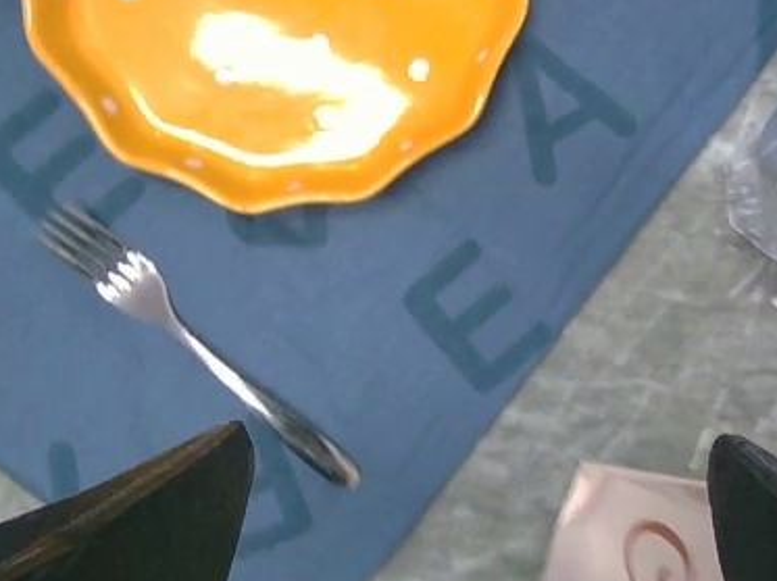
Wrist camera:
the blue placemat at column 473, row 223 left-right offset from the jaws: 1.2 cm left
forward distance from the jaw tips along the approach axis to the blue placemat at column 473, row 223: 18.5 cm
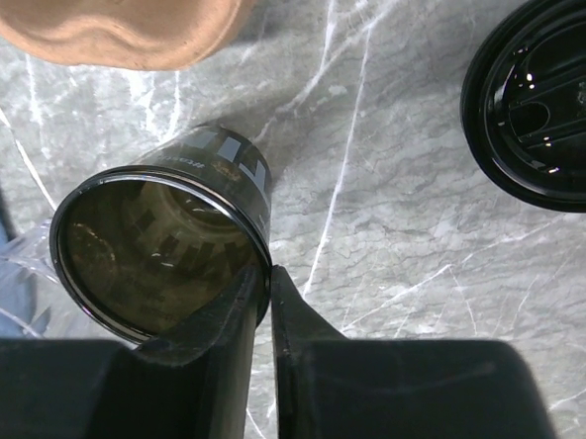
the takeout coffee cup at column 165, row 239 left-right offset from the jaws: 5.4 cm left
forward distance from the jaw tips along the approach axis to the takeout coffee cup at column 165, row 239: 4.5 cm
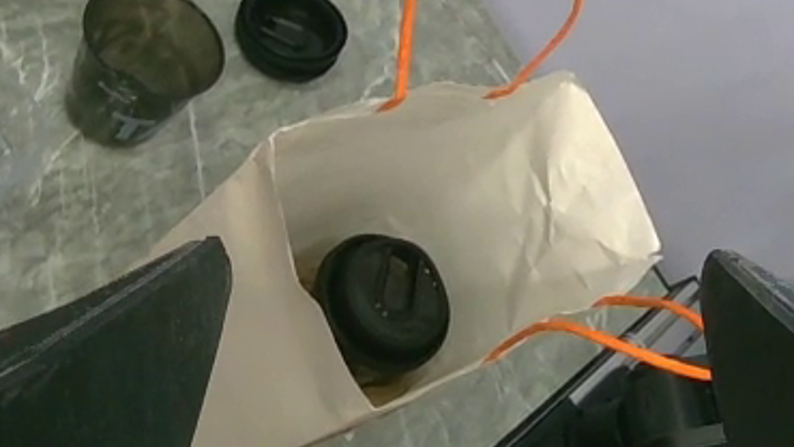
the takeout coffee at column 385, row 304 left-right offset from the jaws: 6.2 cm left
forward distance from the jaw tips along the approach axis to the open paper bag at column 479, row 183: 24.0 cm
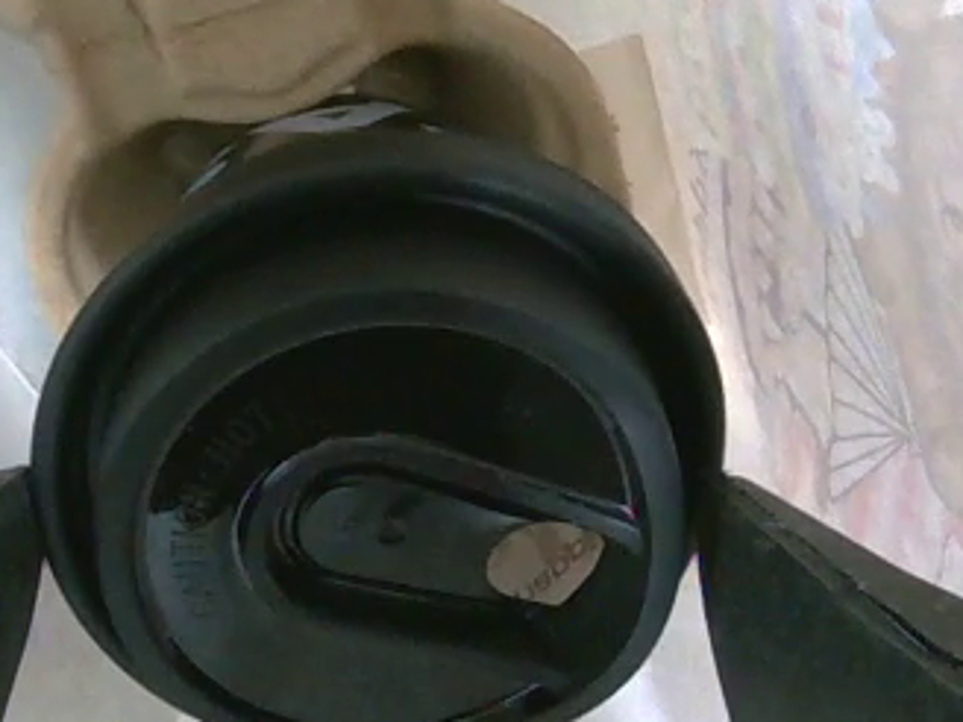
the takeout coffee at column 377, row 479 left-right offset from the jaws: 0.2 cm right
